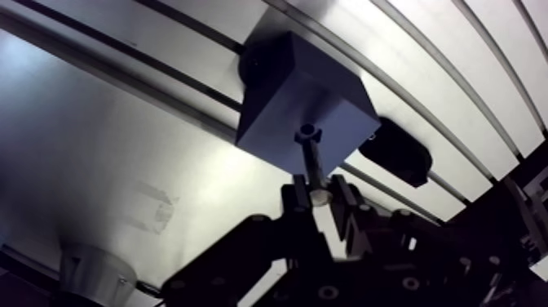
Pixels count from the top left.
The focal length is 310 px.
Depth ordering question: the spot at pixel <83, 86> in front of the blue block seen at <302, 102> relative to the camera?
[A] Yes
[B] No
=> B
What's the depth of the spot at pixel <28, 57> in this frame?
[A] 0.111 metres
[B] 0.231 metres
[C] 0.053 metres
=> B
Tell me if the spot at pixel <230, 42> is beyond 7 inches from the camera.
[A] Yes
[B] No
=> A
